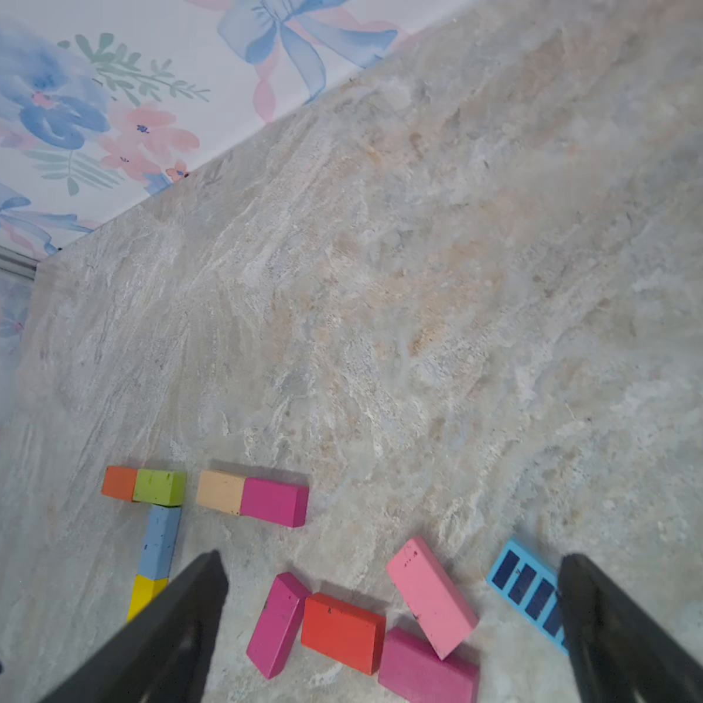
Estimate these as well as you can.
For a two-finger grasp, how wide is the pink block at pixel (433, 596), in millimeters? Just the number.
33
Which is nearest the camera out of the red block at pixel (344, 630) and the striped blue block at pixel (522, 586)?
striped blue block
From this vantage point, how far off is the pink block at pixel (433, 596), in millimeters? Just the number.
254
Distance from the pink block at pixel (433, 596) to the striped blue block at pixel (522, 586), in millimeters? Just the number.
58
